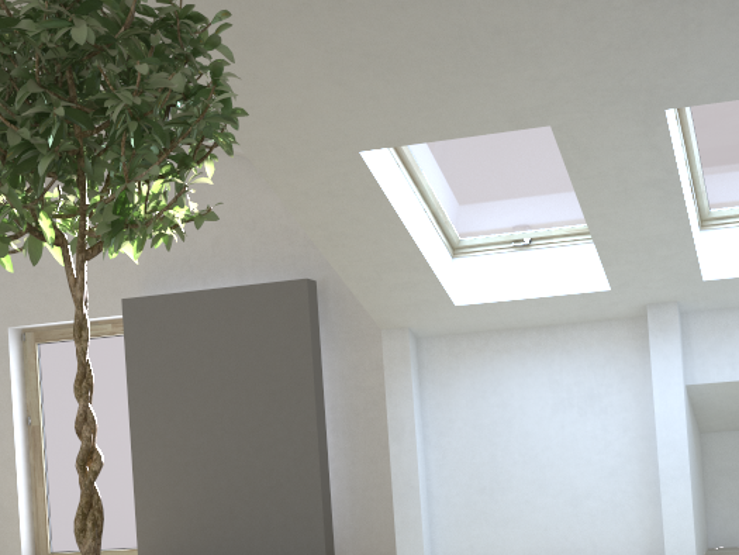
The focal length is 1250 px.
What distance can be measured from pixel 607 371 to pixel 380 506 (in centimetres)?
233

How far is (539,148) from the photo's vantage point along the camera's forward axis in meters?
7.36

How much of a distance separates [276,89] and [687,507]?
12.5ft

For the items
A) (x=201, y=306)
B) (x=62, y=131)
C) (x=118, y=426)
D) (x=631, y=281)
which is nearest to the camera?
(x=62, y=131)

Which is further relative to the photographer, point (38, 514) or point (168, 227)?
point (38, 514)

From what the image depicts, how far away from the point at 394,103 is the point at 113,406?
531cm

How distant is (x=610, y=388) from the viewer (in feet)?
27.3

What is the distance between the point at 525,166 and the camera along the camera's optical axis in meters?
7.53

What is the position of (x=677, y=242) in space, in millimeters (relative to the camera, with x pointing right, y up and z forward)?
(1846, 209, 7427)

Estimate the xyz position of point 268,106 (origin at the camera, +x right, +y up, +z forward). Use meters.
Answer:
(-0.51, 0.86, 6.53)

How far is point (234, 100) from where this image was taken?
651cm

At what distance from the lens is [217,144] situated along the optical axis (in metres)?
2.84

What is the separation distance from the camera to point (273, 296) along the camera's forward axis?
982 centimetres

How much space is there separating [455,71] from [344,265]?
210 centimetres

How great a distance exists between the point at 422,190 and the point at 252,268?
2806 millimetres

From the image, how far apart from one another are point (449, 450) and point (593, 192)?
2453 millimetres

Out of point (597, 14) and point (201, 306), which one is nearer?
point (597, 14)

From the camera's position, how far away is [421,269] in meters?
7.94

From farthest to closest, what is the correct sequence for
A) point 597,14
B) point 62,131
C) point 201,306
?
point 201,306 → point 597,14 → point 62,131

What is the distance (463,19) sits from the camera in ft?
19.1

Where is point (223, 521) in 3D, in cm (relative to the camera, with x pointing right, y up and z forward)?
(-115, -191, 976)

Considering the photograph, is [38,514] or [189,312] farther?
[38,514]

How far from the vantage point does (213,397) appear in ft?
32.5
